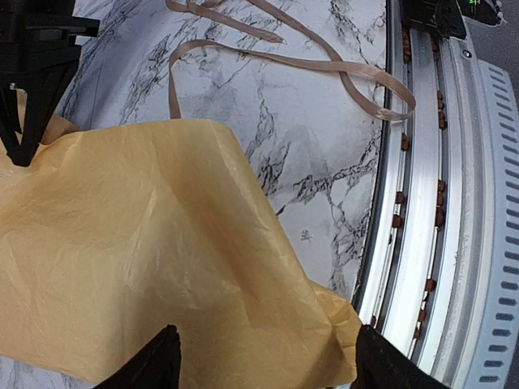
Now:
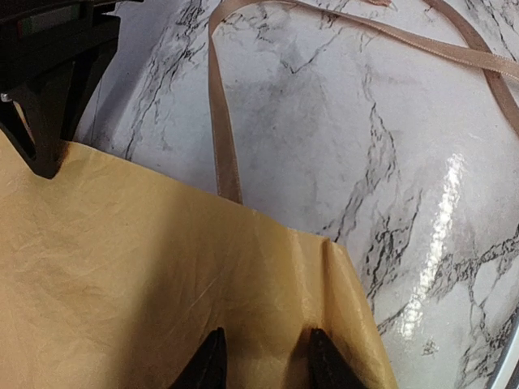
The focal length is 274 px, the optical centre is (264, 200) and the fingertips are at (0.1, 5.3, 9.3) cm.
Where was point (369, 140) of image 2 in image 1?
[258, 119]
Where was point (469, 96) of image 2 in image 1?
[326, 89]
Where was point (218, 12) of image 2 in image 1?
[176, 53]
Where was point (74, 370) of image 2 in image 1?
[61, 272]
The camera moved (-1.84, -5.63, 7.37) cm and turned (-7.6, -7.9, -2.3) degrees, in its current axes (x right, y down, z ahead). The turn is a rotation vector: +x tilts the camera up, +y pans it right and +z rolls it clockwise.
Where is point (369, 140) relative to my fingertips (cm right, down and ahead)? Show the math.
Same point in image 1: (258, 119)
Lens distortion: too large to triangulate
Estimated depth ≈ 10.3 cm
Right of the camera ≈ 4.2 cm
Down from the camera ≈ -2.4 cm
From the fingertips = (right, down, depth) - fingertips = (4.2, -2.4, 10.3) - (0.1, 5.3, 9.3) = (4.1, -7.7, 1.0) cm
Between the fingers? no
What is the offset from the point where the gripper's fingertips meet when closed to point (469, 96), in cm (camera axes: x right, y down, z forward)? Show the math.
Same point in image 1: (326, 89)
Lens distortion: too large to triangulate
Estimated depth ≈ 9.3 cm
Right of the camera ≈ 9.2 cm
Down from the camera ≈ -4.7 cm
From the fingertips = (right, down, depth) - fingertips = (9.2, -4.7, 9.3) - (0.1, 5.3, 9.3) = (9.1, -10.0, 0.0) cm
Between the fingers? no
